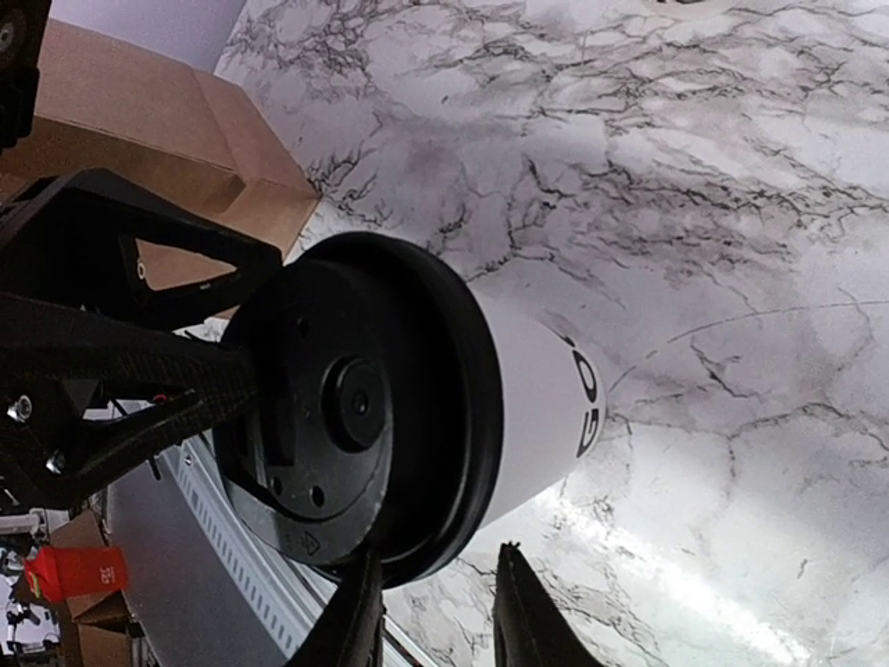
- Sweeping left in the camera image, does the gripper travel toward or away from the marble?
[1] toward [2] away from
- 2
- From the camera's spot, on which side of the black lid should I tell someone to look for the marble, left or right?
[1] left [2] right
- 2
- If the image is read out row by row starting from the top, is the black lid reached after the marble?
[1] yes [2] no
- 1
- Which of the marble or the black lid would a ball rolled straight from the camera at constant speed take longer to hit, if aimed at each in turn?
[1] the black lid [2] the marble
- 2
- With only the camera's flash as light, would the marble receive less flash light than the black lid?
[1] yes [2] no
- 1
